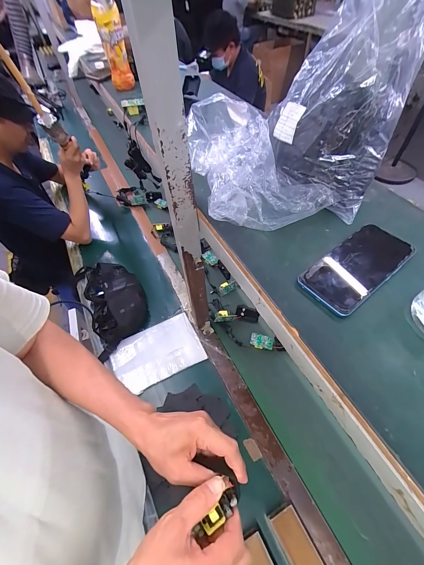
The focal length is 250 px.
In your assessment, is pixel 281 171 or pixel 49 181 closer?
pixel 281 171

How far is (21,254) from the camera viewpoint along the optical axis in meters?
1.07

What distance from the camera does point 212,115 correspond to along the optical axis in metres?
0.46

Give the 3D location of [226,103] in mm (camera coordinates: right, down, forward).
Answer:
(23, -293, 416)

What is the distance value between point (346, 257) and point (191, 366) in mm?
531

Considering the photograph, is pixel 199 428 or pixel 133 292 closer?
pixel 199 428

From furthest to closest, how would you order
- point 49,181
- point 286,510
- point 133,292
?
point 49,181, point 133,292, point 286,510

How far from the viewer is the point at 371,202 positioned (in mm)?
410

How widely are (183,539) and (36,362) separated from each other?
0.967ft

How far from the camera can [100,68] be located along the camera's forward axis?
1.01 metres

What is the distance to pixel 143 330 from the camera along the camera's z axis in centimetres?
79.3

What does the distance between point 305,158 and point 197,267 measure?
29.1 cm

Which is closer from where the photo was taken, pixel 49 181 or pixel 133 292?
pixel 133 292

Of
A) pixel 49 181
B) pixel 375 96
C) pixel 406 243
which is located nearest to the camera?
pixel 375 96

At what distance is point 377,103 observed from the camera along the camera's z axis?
32.1cm

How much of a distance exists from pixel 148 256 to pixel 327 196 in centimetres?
77.9

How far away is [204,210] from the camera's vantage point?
0.44 m

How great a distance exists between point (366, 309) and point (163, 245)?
86.1cm

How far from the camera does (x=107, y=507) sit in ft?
1.17

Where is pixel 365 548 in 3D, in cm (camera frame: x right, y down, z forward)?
(30.7, 53.2, 50.8)

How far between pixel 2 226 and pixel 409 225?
1277 millimetres

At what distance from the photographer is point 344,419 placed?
0.27 m

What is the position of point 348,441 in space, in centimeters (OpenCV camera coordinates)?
(32.1, 37.4, 59.8)
